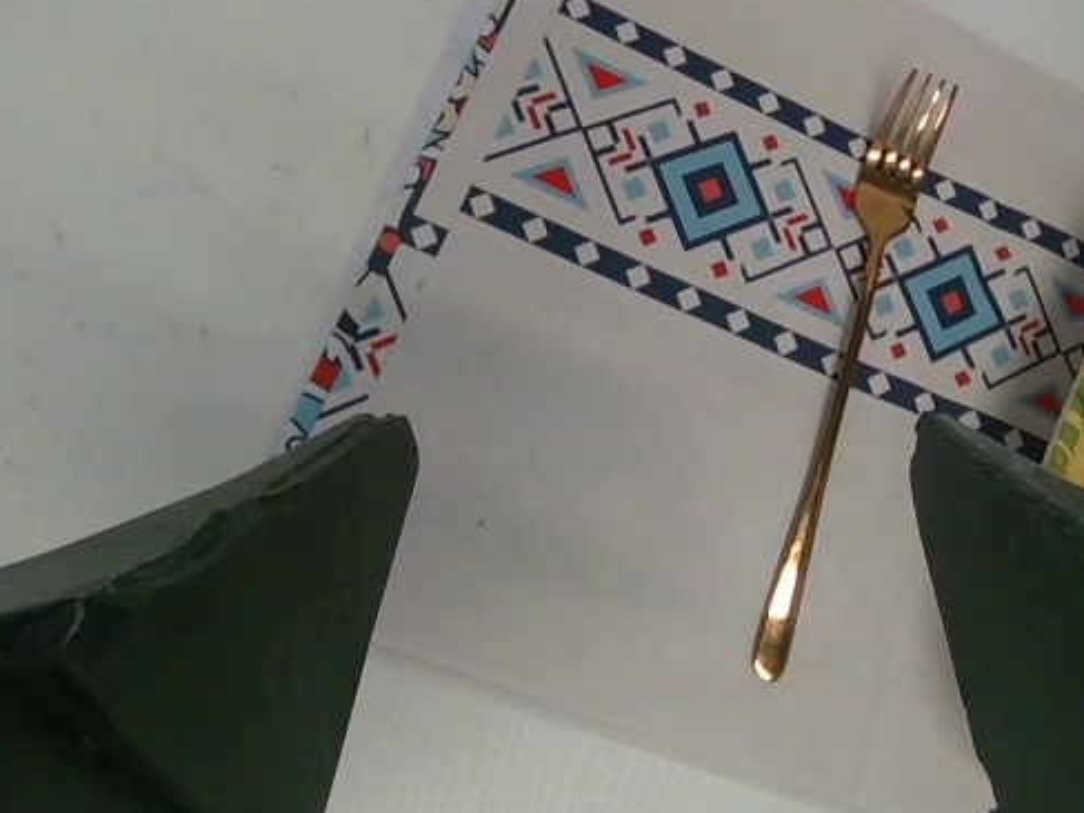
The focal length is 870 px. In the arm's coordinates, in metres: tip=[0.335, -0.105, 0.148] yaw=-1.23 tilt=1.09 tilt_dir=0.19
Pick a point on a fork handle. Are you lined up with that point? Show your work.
Fork handle: at (783, 598)
Spot straight below the gripper: (541, 463)
Offset right in the image ≈ 0.080 m
Offset up in the image ≈ -0.042 m
Image right, in the arm's axes = (cos(yaw), sin(yaw)) = (cos(-1.23), sin(-1.23)) = (0.334, -0.942)
Image up, in the arm's axes = (-sin(yaw), cos(yaw)) = (0.942, 0.334)
Move = offset right × image right + offset up × image up = 0.080 × (0.334, -0.942) + (-0.042) × (0.942, 0.334) = (-0.013, -0.089) m
Goal = tip + move = (0.335, -0.105) + (-0.013, -0.089) = (0.322, -0.194) m
Length of the move = √((-0.013)² + (-0.089)²) = 0.090 m
Lined up (within 0.02 m)? 0.090 ≥ 0.02, so no
